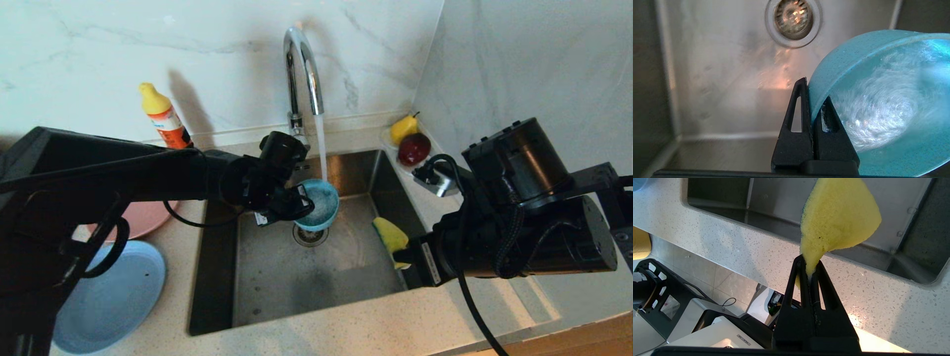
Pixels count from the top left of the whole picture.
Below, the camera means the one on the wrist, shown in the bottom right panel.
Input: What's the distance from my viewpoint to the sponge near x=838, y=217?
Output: Somewhere near 4.0 inches.
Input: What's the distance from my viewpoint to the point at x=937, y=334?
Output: Somewhere near 8.8 inches.
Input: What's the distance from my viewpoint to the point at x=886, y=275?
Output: Somewhere near 9.3 inches.
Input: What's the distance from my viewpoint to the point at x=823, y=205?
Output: Somewhere near 4.0 inches.
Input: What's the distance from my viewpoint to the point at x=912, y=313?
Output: Somewhere near 9.1 inches.
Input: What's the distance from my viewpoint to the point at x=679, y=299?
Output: Somewhere near 17.8 inches.
